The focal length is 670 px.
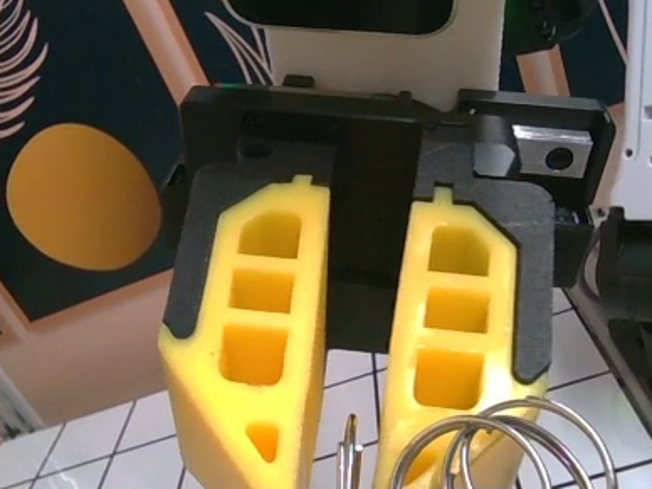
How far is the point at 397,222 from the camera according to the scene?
0.15m

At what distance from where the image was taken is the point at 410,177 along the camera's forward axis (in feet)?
0.48

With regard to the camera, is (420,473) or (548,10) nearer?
(420,473)

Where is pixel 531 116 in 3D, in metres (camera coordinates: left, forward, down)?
(-0.046, 0.151, -0.029)

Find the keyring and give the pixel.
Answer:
(348, 462)

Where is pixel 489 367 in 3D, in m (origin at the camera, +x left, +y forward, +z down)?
(-0.027, 0.107, 0.020)

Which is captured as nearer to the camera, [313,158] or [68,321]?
[313,158]

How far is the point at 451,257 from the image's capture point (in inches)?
5.01

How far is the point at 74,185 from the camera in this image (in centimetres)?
76.7

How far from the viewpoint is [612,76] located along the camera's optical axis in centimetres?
69.1

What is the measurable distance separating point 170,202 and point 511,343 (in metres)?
0.09

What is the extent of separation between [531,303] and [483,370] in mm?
16

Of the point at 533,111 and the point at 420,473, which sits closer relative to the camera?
the point at 420,473

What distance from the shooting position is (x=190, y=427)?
0.11m

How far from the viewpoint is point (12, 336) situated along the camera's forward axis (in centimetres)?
85.3

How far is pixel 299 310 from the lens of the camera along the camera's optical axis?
0.11 meters

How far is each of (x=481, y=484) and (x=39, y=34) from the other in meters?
0.72
